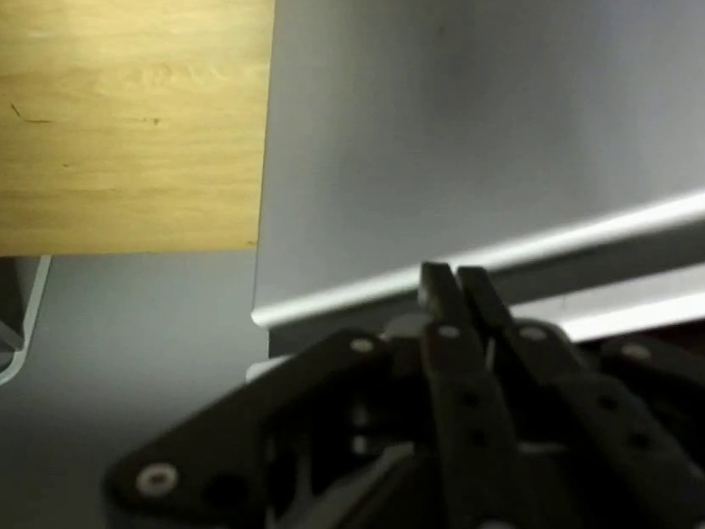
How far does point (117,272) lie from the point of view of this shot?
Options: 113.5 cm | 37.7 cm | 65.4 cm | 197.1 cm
113.5 cm
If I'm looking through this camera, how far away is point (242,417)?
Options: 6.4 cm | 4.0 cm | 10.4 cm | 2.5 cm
10.4 cm
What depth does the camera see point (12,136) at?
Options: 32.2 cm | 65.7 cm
65.7 cm
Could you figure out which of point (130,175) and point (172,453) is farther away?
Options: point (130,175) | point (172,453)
point (130,175)
